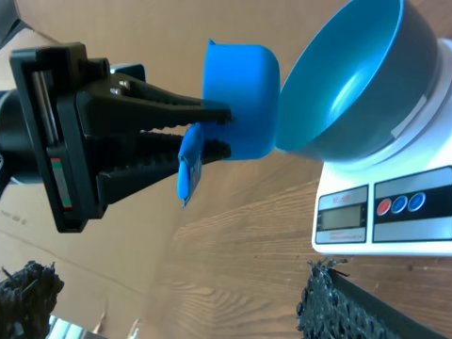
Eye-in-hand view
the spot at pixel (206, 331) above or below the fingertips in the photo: below
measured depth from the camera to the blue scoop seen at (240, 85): 181 millimetres
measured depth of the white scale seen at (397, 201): 251 millimetres
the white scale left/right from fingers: right: 177 millimetres
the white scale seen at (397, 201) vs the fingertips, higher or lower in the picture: higher
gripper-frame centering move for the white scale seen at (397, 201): right: 177 millimetres / down: 58 millimetres
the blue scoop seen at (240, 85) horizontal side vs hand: right
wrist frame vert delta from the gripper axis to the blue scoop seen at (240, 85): up: 41 millimetres
